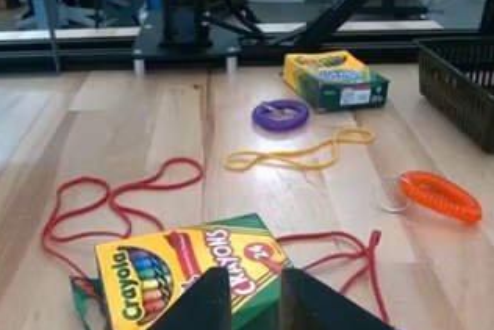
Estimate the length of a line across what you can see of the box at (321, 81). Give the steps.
True size ≈ 9.6 cm
Endpoints: (288, 84), (384, 78)
Size in the image = √((384 - 288)² + (84 - 78)²) = 96 px
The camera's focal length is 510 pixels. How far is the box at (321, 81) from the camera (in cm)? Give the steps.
Distance from the camera = focal length × true size / size in the image = 510 × 9.6 / 96 = 51.0 cm
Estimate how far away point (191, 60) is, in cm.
58.6
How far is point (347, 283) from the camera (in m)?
0.29
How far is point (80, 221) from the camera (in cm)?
35.0
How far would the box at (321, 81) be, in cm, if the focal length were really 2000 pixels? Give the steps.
Distance from the camera = focal length × true size / size in the image = 2000 × 9.6 / 96 = 200.0 cm
